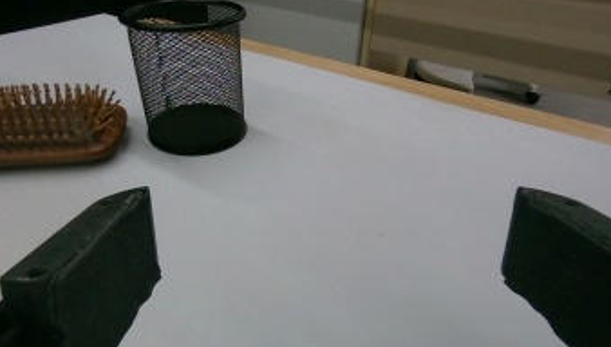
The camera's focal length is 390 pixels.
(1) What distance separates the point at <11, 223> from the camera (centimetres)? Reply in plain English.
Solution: The point at <11, 223> is at a depth of 23.2 centimetres.
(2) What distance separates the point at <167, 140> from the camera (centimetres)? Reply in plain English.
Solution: The point at <167, 140> is at a depth of 29.9 centimetres.
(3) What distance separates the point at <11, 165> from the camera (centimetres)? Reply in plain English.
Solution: The point at <11, 165> is at a depth of 27.3 centimetres.
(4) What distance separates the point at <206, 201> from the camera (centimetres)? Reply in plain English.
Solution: The point at <206, 201> is at a depth of 26.0 centimetres.
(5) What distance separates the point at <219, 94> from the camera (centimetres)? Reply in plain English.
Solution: The point at <219, 94> is at a depth of 29.0 centimetres.
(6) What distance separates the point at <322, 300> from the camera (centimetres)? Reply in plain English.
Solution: The point at <322, 300> is at a depth of 19.8 centimetres.
